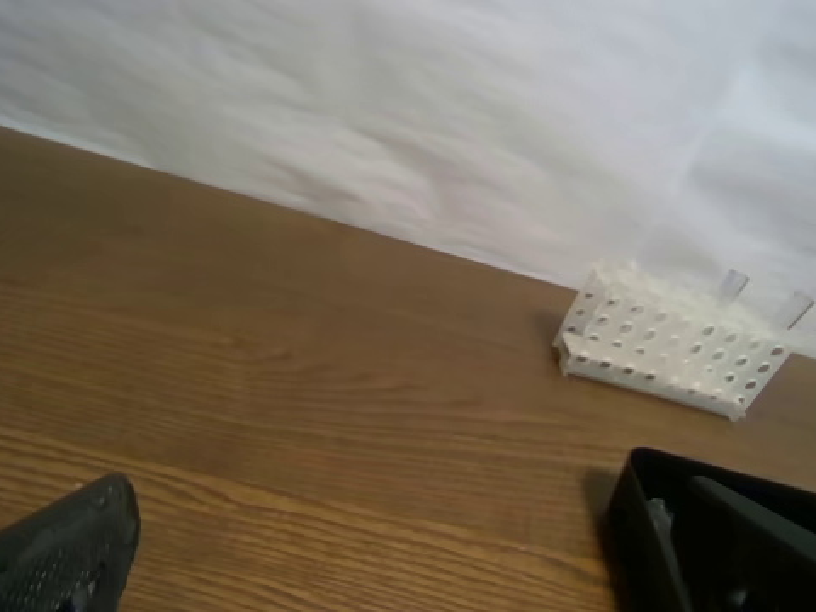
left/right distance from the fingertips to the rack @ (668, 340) My estimate is 20.9 cm to the right.
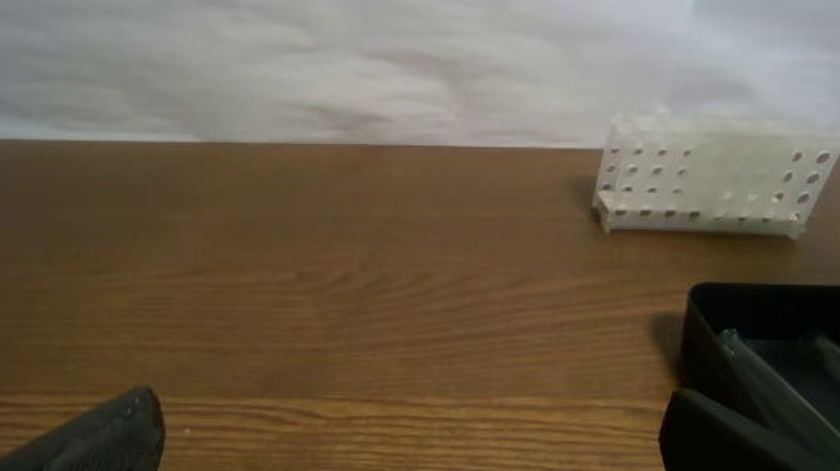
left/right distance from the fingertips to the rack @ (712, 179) My estimate is 24.2 cm to the right.
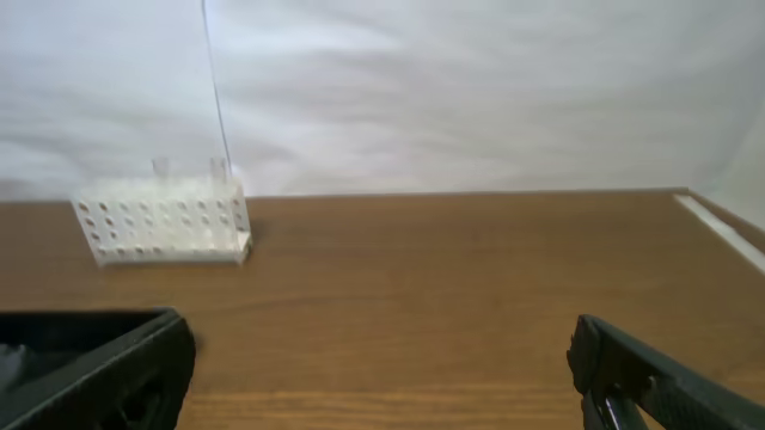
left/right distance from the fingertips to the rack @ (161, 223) My estimate is 26.3 cm to the left.
